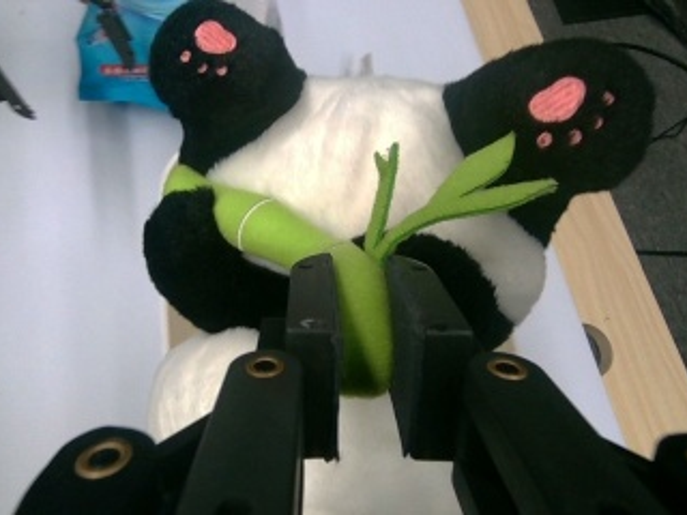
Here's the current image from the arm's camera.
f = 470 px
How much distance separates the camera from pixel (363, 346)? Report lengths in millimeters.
~93mm.
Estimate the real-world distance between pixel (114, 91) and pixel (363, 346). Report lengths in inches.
~16.0in.
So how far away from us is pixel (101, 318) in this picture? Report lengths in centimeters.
~37.9cm.
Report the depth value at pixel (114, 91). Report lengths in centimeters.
~40.0cm.
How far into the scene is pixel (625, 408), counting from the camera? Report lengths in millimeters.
~441mm.
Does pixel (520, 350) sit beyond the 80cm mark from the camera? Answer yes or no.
No.
